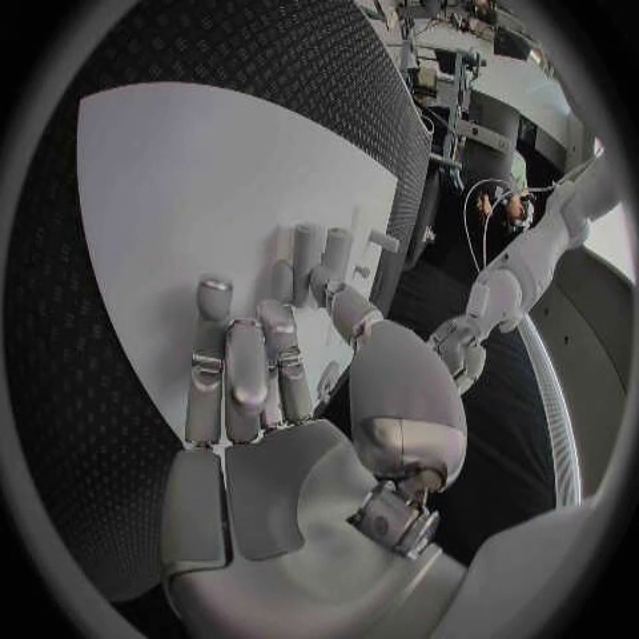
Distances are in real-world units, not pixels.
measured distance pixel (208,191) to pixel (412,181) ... 474 mm
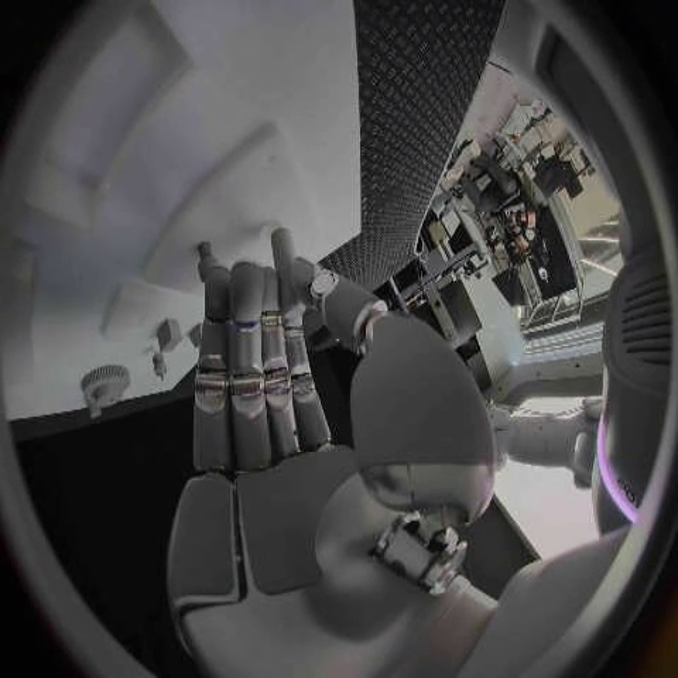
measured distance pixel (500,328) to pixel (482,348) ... 441 mm
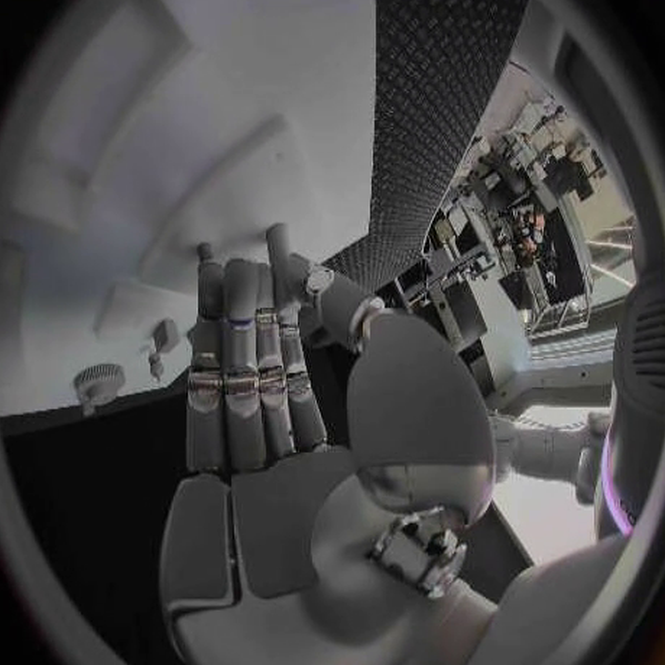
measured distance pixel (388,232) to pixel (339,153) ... 173 mm
